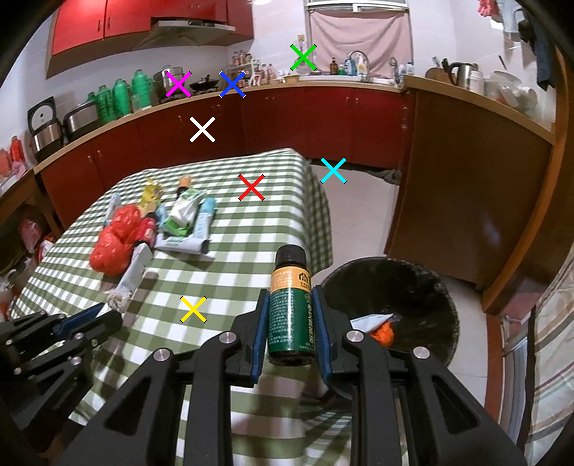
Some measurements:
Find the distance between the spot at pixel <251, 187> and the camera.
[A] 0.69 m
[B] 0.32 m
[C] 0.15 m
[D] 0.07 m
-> [B] 0.32 m
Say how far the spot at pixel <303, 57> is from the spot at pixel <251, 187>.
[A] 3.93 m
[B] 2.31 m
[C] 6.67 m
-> [B] 2.31 m
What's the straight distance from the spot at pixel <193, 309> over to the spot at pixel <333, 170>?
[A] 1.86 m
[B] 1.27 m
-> [A] 1.86 m
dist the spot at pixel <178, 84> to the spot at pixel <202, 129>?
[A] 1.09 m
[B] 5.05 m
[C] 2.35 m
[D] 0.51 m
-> [D] 0.51 m
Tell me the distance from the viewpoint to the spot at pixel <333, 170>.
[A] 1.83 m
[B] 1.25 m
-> [A] 1.83 m
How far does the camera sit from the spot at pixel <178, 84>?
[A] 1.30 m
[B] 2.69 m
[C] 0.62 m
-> [A] 1.30 m
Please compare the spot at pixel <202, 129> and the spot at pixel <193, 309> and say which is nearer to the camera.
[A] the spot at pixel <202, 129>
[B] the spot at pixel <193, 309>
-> [B] the spot at pixel <193, 309>
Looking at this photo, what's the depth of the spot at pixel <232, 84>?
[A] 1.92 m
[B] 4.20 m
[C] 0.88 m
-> [A] 1.92 m
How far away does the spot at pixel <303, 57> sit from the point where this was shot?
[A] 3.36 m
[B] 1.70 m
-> [B] 1.70 m
